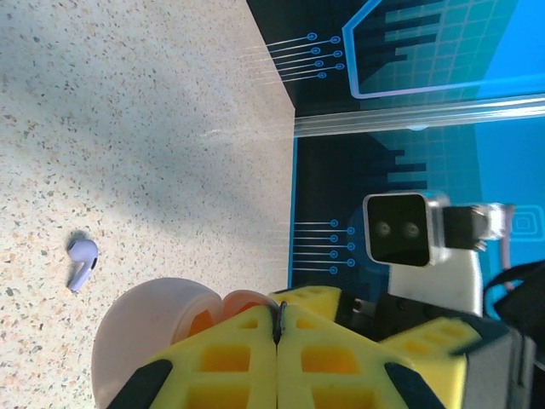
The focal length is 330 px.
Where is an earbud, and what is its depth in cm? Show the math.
Pixel: (82, 250)
Edges: (83, 239), (83, 284)
Size in pixels = 284 - 239 = 45 px
Physical size: about 2.8 cm
Depth = focal length * physical size / size in pixels = 330 * 2.8 / 45 = 20.5 cm
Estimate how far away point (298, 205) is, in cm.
82.6
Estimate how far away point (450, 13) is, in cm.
52.6
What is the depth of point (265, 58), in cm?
60.3
